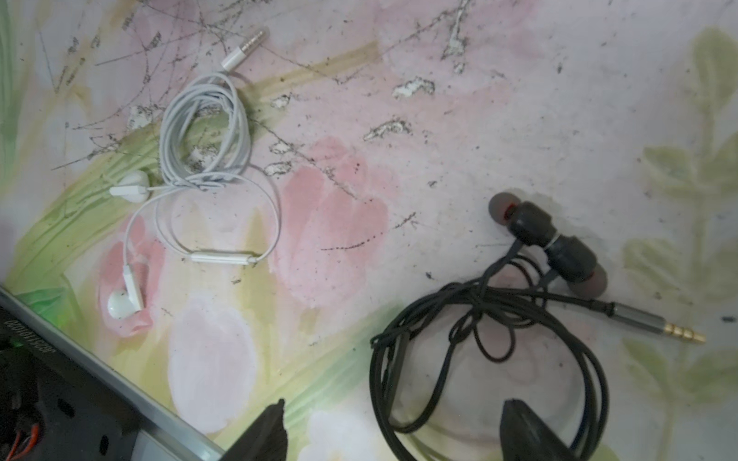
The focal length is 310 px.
Need the farther of the black coil at <565, 254> and the spot at <188, 122> from the camera. Reply in plain English.
The spot at <188, 122>, I'd say.

The spot at <469, 326> nearer to the lens than the spot at <295, 447>? Yes or no?
Yes

Is the distance from the camera to the spot at <385, 438> smaller than the distance from the camera to the spot at <30, 376>? Yes or no?
Yes

Please tell me the depth of the spot at <360, 195> as seen from the camera. Reply in plain English.
The camera is 14.0 centimetres from the spot at <360, 195>.

Depth reading at the spot at <473, 214>? Reply in plain English.
12.2 centimetres, roughly.

How far would I have to move to get from the black coil at <565, 254> to the spot at <188, 122> in a straight line? Reply in plain English.
Somewhere around 18.5 centimetres.

Let me check the distance from the spot at <30, 376> to the spot at <360, 195>. Reply in plain English.
They're about 23.1 centimetres apart.

